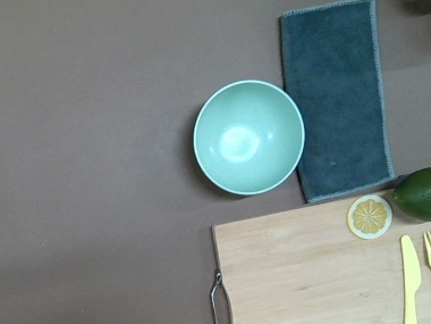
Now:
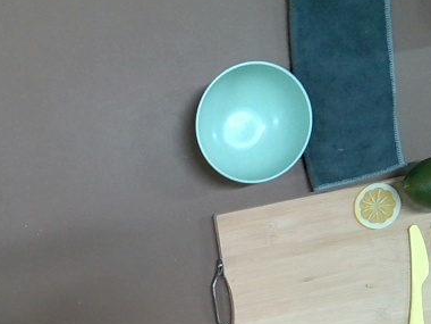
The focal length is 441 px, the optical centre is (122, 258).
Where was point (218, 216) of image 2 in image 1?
[216, 227]
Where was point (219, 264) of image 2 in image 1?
[217, 273]
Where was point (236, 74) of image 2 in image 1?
[232, 92]
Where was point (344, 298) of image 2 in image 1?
[339, 306]
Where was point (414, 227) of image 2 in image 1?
[406, 238]
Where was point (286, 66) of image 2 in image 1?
[279, 85]
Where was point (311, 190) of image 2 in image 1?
[305, 202]
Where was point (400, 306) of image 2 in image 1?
[395, 314]
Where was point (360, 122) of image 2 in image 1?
[351, 137]
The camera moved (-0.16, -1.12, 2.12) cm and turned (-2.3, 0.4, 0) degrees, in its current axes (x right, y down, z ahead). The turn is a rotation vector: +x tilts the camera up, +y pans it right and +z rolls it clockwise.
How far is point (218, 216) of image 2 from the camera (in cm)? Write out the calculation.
Same point in image 1: (216, 227)
Lens distortion: small
With the camera's turn undone = (216, 227) rotated by (2.3, -0.4, 0) degrees = (213, 209)
Parallax in y = 209 − 216 = -7 px, too small to triangulate
Depth by eye ≈ 55.6 cm
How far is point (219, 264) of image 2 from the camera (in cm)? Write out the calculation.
Same point in image 1: (217, 273)
Lens distortion: small
With the camera's turn undone = (217, 273) rotated by (2.3, -0.4, 0) degrees = (214, 255)
Parallax in y = 255 − 264 = -9 px, too small to triangulate
Depth by eye ≈ 57.2 cm
